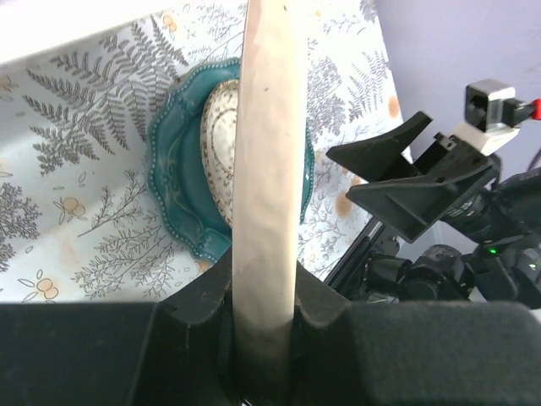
**The spot at pixel (x=183, y=35) and the spot at pixel (x=33, y=319): which one is nearer to the camera? Reply in plain English.**
The spot at pixel (x=33, y=319).

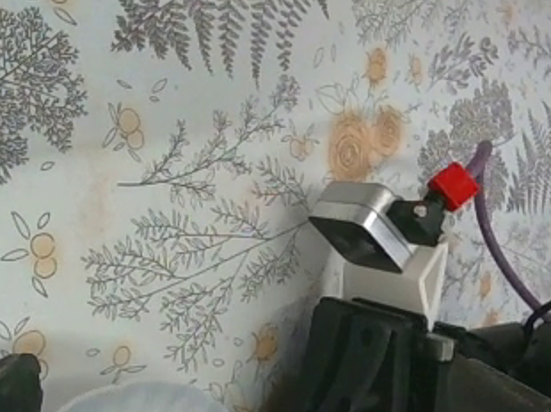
**The spot at pixel (x=262, y=386) and the spot at pixel (x=527, y=398): which one is nearer to the camera? Reply in plain English.**
The spot at pixel (x=527, y=398).

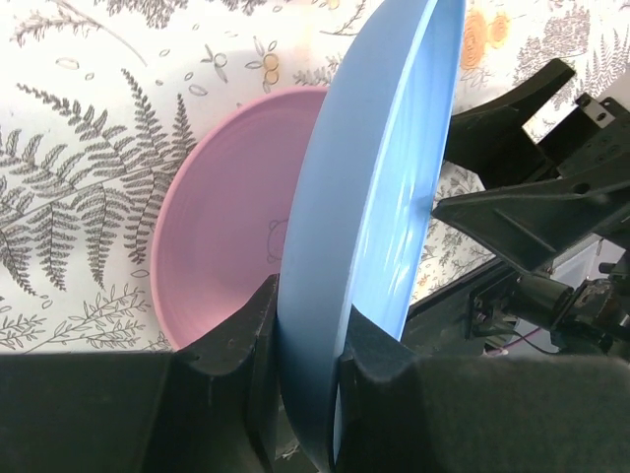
**The spot at pixel (x=285, y=368) and the spot at pixel (x=386, y=310): which one is nearer to the camera? Reply in plain English.**
The spot at pixel (x=285, y=368).

